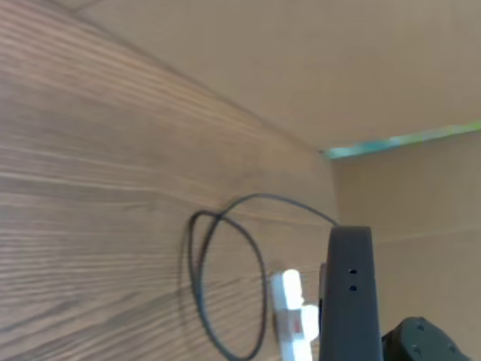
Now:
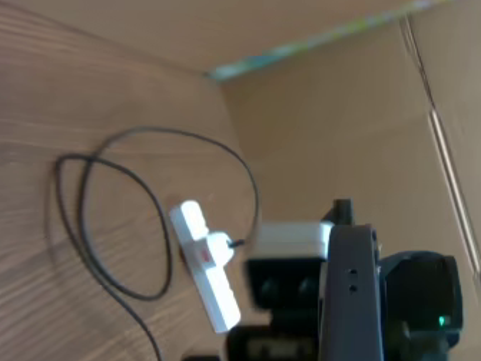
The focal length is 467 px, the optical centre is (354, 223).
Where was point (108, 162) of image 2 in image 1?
[231, 221]
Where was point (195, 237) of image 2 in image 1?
[290, 305]
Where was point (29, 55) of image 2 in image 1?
[191, 118]
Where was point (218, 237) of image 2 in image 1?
[310, 309]
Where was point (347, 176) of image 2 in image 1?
[440, 270]
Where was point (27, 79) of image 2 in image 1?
[185, 139]
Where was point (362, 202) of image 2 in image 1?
[452, 299]
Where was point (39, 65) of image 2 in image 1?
[196, 128]
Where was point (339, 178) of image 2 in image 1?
[432, 270]
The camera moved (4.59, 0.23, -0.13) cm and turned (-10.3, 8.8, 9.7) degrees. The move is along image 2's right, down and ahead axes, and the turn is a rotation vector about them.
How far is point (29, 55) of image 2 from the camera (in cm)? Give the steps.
Match in image 1: (191, 118)
Lens distortion: too large to triangulate
Depth ≈ 50.5 cm
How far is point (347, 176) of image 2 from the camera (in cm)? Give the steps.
Match in image 1: (440, 270)
Lens distortion: small
Corrected for the turn = (440, 270) rotated by (10.3, -8.8, -9.7) degrees = (367, 177)
Parallax in x = 367 - 347 = 20 px
Pixels from centre = 367 - 354 = 13 px
Depth = (focal length * move right - pixels from centre * move ahead) / parallax = (467 * 4.59 - 13 * (-0.13)) / 20 = (2143.53 - (-1.69)) / 20 = 2145.22 / 20 = 107.3 cm
